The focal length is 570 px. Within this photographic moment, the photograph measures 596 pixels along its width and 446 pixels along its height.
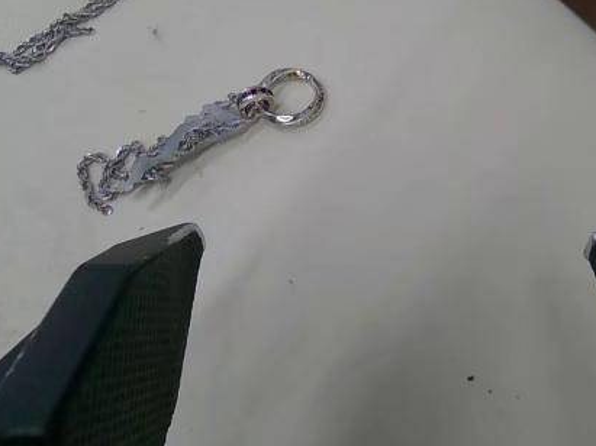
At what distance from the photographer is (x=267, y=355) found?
0.448ft

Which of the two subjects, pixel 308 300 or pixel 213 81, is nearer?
pixel 308 300

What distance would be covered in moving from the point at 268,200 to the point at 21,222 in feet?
0.240

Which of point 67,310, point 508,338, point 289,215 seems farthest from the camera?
point 289,215

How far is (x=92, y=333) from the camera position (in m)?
0.065

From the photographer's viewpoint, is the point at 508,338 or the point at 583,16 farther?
the point at 583,16

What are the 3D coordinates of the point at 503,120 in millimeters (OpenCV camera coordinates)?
(56, -27, 147)

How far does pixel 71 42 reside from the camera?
0.194m

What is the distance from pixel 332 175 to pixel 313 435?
2.56 inches

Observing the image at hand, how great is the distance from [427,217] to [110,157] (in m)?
0.094

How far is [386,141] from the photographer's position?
152mm

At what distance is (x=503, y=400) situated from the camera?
0.388ft

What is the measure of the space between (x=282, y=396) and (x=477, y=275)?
53mm

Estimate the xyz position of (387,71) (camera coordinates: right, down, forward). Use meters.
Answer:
(0.026, -0.044, 0.161)

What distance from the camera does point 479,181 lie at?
14.1 centimetres

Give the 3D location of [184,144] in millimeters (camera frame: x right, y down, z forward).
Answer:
(-32, -22, 163)

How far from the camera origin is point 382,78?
0.527 ft

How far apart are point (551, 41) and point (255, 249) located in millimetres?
102

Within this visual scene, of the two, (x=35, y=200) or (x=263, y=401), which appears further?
(x=35, y=200)

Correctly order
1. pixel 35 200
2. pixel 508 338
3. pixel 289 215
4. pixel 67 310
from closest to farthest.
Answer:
pixel 67 310 < pixel 508 338 < pixel 289 215 < pixel 35 200

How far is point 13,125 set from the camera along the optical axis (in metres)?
0.185

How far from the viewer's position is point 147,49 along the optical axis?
18.5 cm
